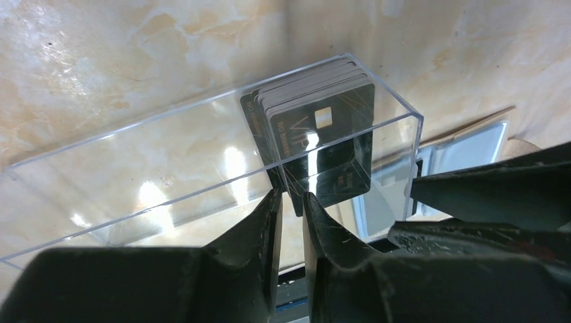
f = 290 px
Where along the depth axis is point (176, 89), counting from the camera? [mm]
145 mm from the camera.
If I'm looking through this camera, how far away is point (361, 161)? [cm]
About 15.9 cm from the camera.
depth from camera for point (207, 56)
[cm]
13.9 cm.
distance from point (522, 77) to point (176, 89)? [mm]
Just about 237 mm.
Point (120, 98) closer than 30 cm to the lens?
yes
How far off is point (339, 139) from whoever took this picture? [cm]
Roughly 14.7 cm.
